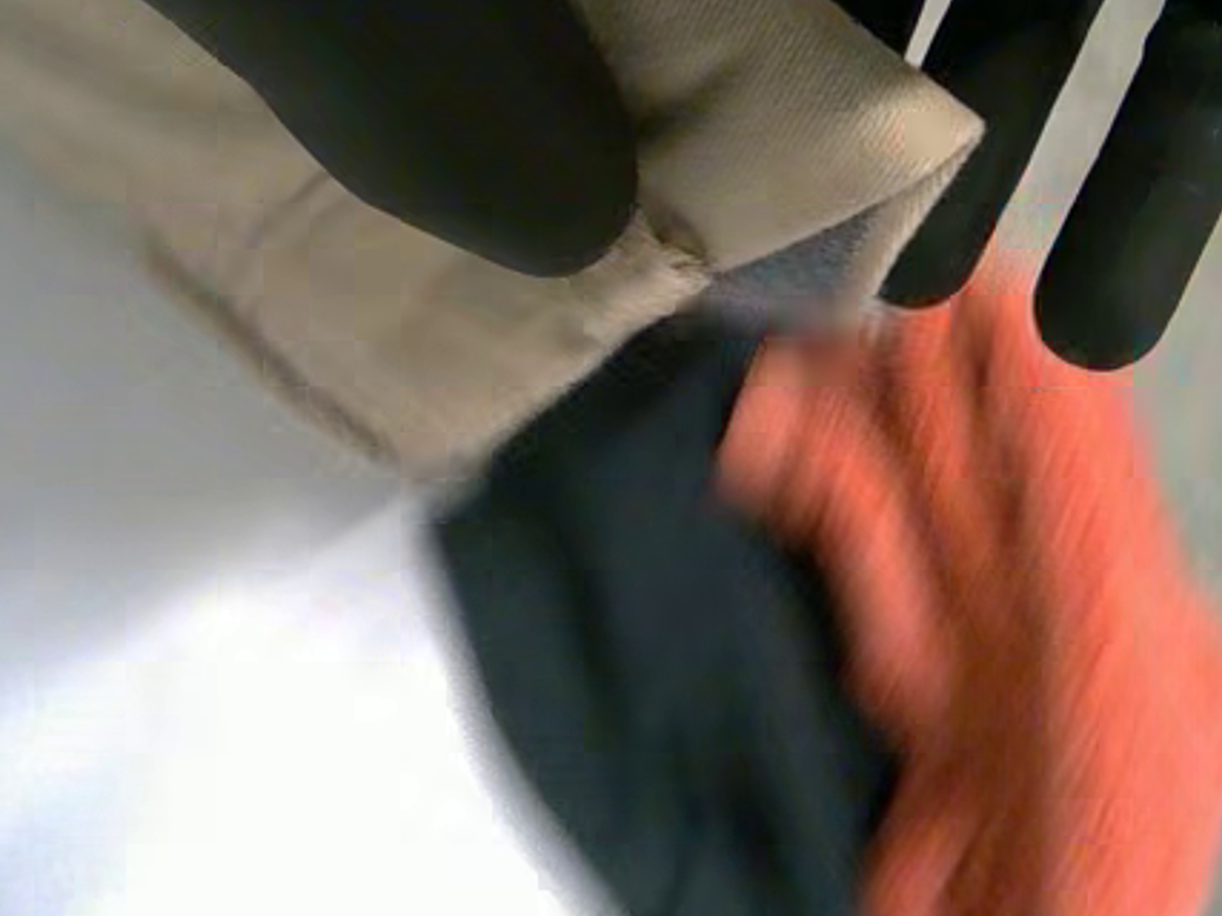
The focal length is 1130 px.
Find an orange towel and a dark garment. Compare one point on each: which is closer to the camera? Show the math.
Orange towel: at (1057, 682), depth: about 21.9 cm
Dark garment: at (656, 654), depth: about 24.2 cm
Compare the depths: 21.9 < 24.2
Closer: orange towel
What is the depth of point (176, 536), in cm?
19.6
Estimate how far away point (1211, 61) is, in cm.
11.8
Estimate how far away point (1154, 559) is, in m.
0.246
